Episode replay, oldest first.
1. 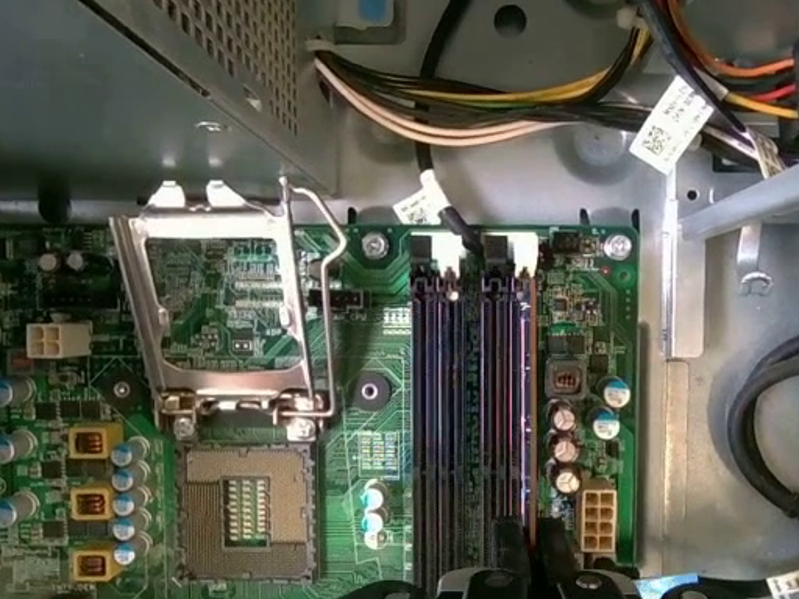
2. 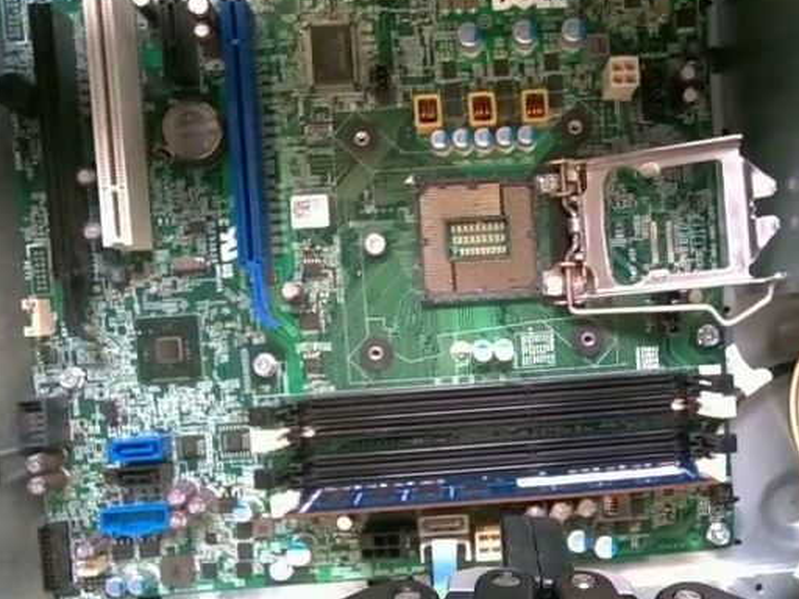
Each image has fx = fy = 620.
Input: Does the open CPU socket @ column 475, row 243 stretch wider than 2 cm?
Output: yes
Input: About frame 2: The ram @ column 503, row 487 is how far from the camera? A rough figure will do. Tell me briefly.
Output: Around 20 cm.
